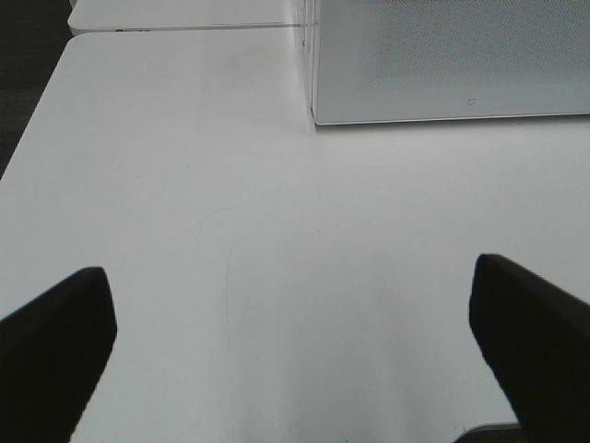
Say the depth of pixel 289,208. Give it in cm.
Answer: It's about 45.2 cm away.
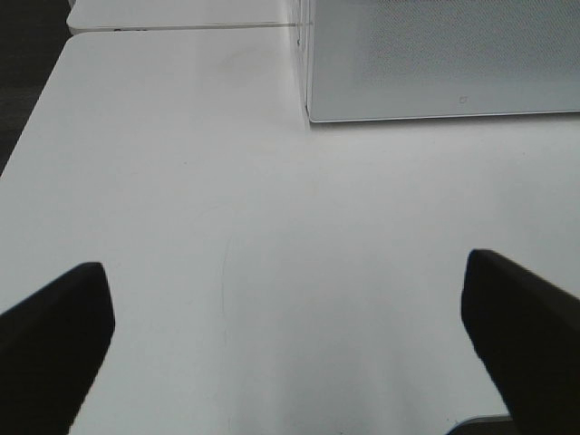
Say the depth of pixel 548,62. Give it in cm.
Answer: It's about 47.0 cm away.
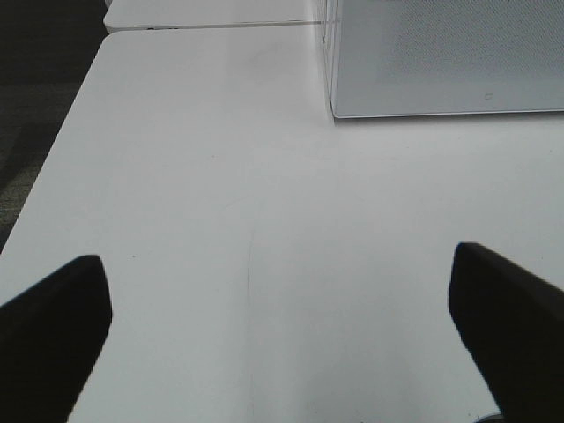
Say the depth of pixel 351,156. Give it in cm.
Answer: It's about 51.2 cm away.
